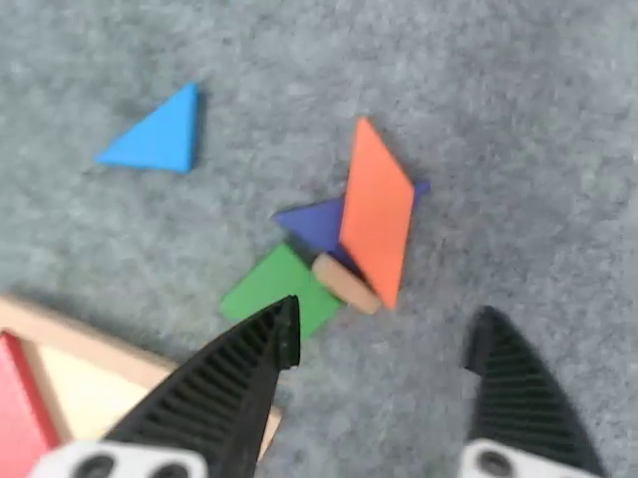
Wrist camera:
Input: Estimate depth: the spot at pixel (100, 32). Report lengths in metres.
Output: around 0.174 metres
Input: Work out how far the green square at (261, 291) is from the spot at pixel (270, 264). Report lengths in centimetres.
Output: around 1.1 centimetres
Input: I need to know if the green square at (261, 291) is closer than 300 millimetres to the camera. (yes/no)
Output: yes
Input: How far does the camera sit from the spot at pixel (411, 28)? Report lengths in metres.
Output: around 0.191 metres
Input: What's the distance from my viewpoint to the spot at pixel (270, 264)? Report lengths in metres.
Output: around 0.180 metres
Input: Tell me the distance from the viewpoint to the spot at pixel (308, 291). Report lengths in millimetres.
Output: around 183 millimetres
